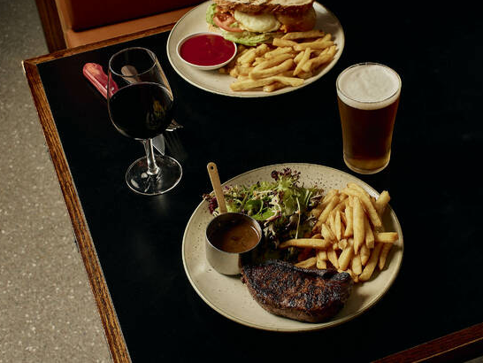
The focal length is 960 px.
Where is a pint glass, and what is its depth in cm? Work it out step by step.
Pixel: (367, 114)
Opposite edges: (365, 173), (369, 63)
Size in the image = √((369 - 365)² + (173 - 63)²) = 110 px
Actual size ≈ 13.7 cm
Depth = focal length × actual size / size in the image = 960 × 13.7 / 110 = 119.6 cm
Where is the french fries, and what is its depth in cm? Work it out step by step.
Pixel: (280, 61)
Opposite edges: (219, 72), (335, 44)
Size in the image = √((335 - 219)² + (72 - 44)²) = 119 px
Actual size ≈ 17.1 cm
Depth = focal length × actual size / size in the image = 960 × 17.1 / 119 = 137.9 cm
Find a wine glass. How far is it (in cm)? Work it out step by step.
Pixel: (142, 116)
Opposite edges: (130, 49), (157, 194)
Size in the image = √((157 - 130)² + (194 - 49)²) = 147 px
Actual size ≈ 18.6 cm
Depth = focal length × actual size / size in the image = 960 × 18.6 / 147 = 121.5 cm
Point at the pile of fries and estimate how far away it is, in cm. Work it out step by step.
Pixel: (348, 234)
Opposite edges: (304, 267), (389, 199)
Size in the image = √((389 - 304)² + (267 - 199)²) = 109 px
Actual size ≈ 12.8 cm
Depth = focal length × actual size / size in the image = 960 × 12.8 / 109 = 112.7 cm
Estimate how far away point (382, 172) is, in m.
1.274
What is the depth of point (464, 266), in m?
1.158
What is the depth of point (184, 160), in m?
1.307
